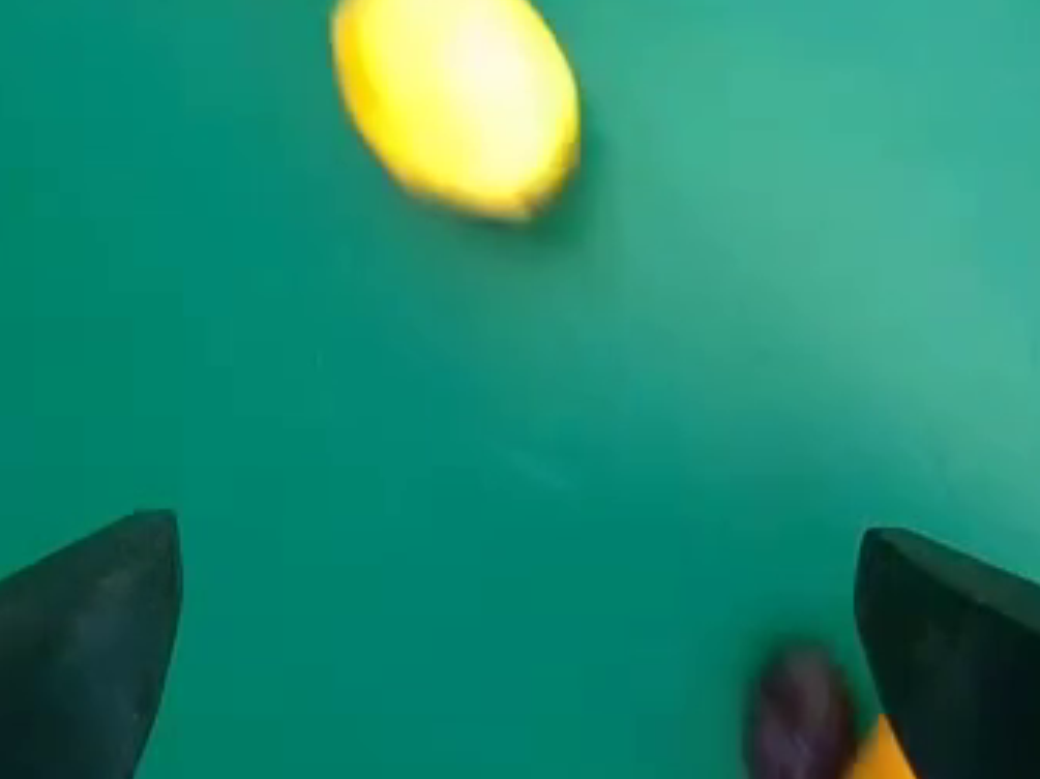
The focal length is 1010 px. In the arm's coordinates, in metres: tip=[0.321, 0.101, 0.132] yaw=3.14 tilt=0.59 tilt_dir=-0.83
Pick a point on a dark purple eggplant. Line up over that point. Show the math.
Dark purple eggplant: pixel (799, 740)
Going straight down, the gripper lands at: (723, 498)
Gap right in the image ≈ 0.017 m
Gap up in the image ≈ -0.049 m
Image right, in the arm's axes = (cos(yaw), sin(yaw)) = (cos(3.14), sin(3.14)) = (-1.000, 0.002)
Image up, in the arm's axes = (-sin(yaw), cos(yaw)) = (-0.002, -1.000)
Move = gap right · image right + gap up · image up = 0.017 · (-1.000, 0.002) + (-0.049) · (-0.002, -1.000) = (-0.017, 0.049) m
Goal = tip + move = (0.321, 0.101) + (-0.017, 0.049) = (0.304, 0.150) m
Distance to move = √((-0.017)² + 0.049²) = 0.052 m
Lined up before moving (within 0.02 m)? 0.052 ≥ 0.02, so no
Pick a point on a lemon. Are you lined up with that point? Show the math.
Lemon: pixel (454, 72)
Going straight down, the gripper lands at: (723, 498)
Gap right in the image ≈ -0.048 m
Gap up in the image ≈ 0.092 m
Image right, in the arm's axes = (cos(yaw), sin(yaw)) = (cos(3.14), sin(3.14)) = (-1.000, 0.002)
Image up, in the arm's axes = (-sin(yaw), cos(yaw)) = (-0.002, -1.000)
Move = gap right · image right + gap up · image up = -0.048 · (-1.000, 0.002) + 0.092 · (-0.002, -1.000) = (0.048, -0.092) m
Goal = tip + move = (0.321, 0.101) + (0.048, -0.092) = (0.369, 0.009) m
Distance to move = √(0.048² + (-0.092)²) = 0.104 m
Lined up (within 0.02 m)? 0.104 ≥ 0.02, so no
